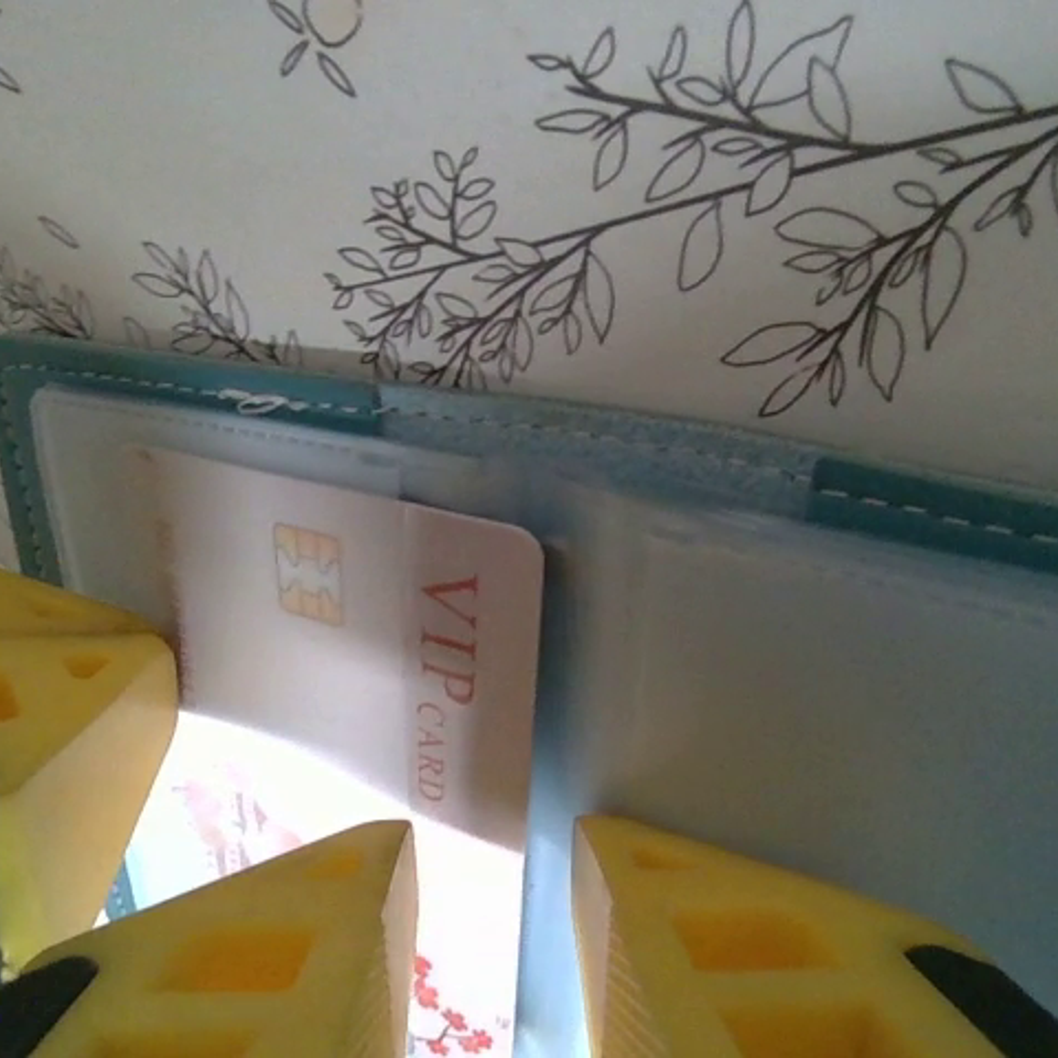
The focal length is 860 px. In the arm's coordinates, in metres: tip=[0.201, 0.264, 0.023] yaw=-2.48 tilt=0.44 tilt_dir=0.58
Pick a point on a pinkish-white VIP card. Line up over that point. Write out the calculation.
Pinkish-white VIP card: at (358, 629)
Where the gripper would land: (510, 831)
Gap right in the picture ≈ -0.018 m
Gap up in the picture ≈ 0.022 m
Picture right, in the arm's axes = (cos(yaw), sin(yaw)) = (cos(-2.48), sin(-2.48)) = (-0.789, -0.614)
Picture up, in the arm's axes = (-sin(yaw), cos(yaw)) = (0.614, -0.789)
Move = gap right × picture right + gap up × picture up = -0.018 × (-0.789, -0.614) + 0.022 × (0.614, -0.789) = (0.028, -0.006) m
Goal = tip + move = (0.201, 0.264) + (0.028, -0.006) = (0.229, 0.258) m
Length of the move = √(0.028² + (-0.006)²) = 0.029 m
Lined up before the move (within 0.02 m)? 0.029 ≥ 0.02, so no
